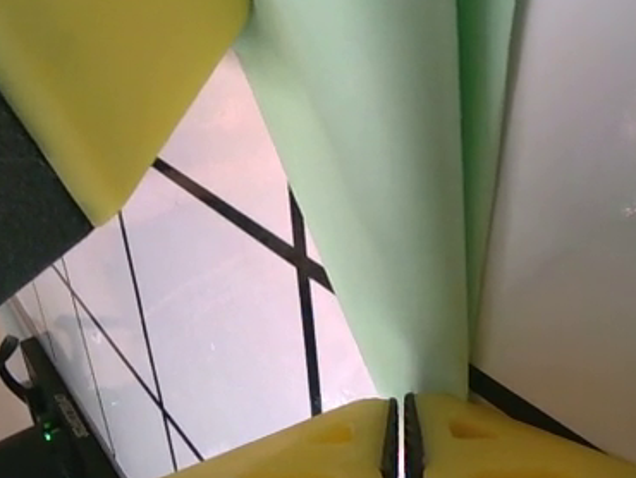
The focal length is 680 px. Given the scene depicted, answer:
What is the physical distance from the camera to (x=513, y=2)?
5.9 centimetres

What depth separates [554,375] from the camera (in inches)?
2.89

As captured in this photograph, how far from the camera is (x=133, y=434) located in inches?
11.83

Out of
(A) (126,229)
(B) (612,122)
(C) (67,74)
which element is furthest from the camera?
(A) (126,229)

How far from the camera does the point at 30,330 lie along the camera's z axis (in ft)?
1.650

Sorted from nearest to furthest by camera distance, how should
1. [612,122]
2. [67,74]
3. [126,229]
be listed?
[612,122], [67,74], [126,229]

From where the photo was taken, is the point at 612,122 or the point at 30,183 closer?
the point at 612,122

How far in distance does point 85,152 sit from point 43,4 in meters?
0.017

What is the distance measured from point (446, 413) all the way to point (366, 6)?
48mm

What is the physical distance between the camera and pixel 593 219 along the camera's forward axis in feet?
0.203

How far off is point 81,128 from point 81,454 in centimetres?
35.0

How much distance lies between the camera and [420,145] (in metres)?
0.073

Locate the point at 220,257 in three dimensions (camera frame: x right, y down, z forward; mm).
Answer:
(-20, 4, 147)

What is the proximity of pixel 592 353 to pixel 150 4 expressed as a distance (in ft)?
0.213

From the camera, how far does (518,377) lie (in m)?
0.079

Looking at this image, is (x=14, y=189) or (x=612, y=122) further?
(x=14, y=189)

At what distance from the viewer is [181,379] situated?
205 millimetres

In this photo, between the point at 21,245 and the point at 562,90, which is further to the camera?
the point at 21,245

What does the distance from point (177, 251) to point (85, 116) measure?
90mm

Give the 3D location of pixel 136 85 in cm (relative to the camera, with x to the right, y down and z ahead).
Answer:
(-2.2, -1.9, 8.5)

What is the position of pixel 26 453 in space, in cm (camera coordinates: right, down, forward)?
(-15.7, 11.5, 39.7)

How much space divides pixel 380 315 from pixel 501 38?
0.042 meters

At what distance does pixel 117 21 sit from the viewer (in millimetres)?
80
